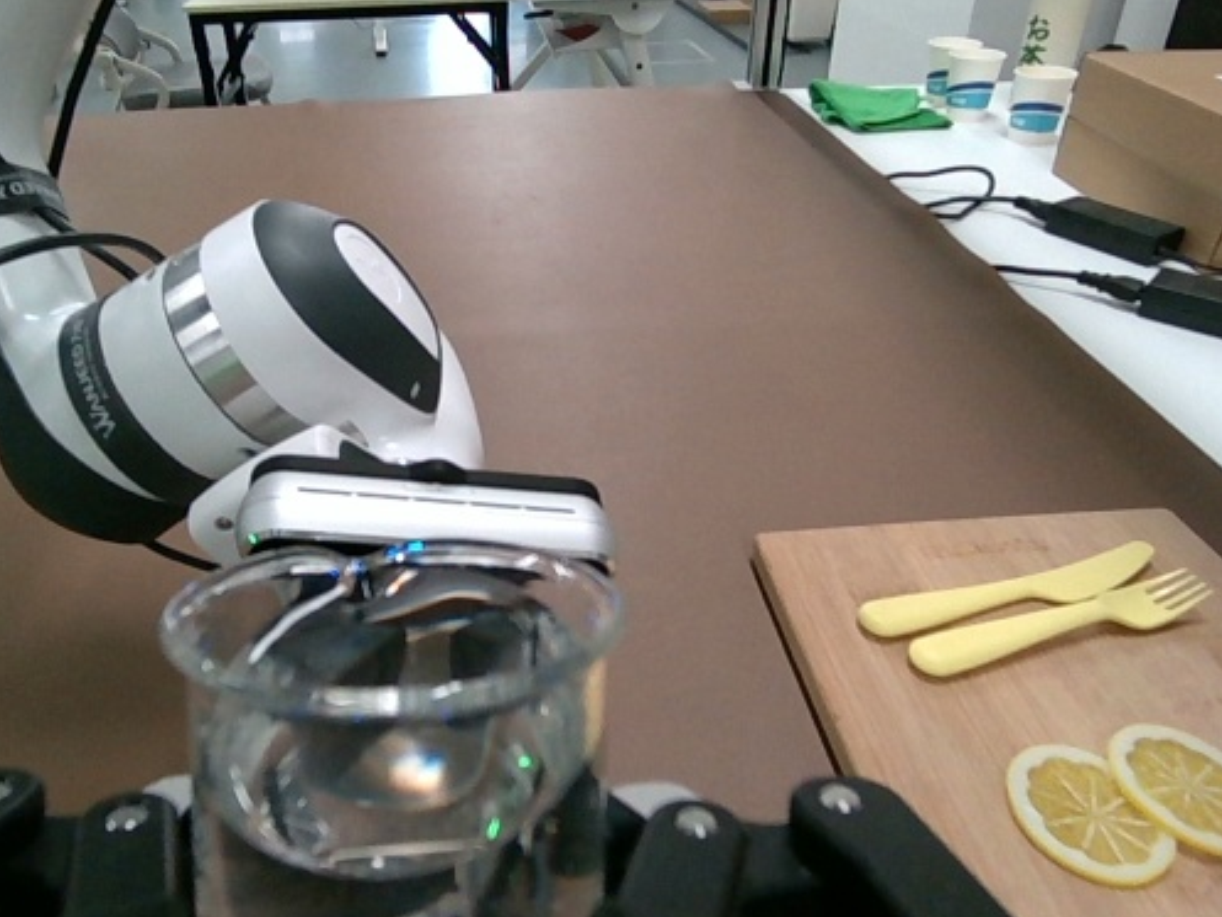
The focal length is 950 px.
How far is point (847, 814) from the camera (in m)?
0.101
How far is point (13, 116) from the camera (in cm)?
35.6
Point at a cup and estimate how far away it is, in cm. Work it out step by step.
Location: (1041, 89)
Edge pixels: (1034, 143), (1047, 65)
Size in the image = sqrt((1047 - 1034)^2 + (143 - 65)^2) = 79 px
True size ≈ 9.4 cm
Depth = focal length * true size / size in the image = 950 * 9.4 / 79 = 113.0 cm
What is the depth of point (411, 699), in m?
0.105
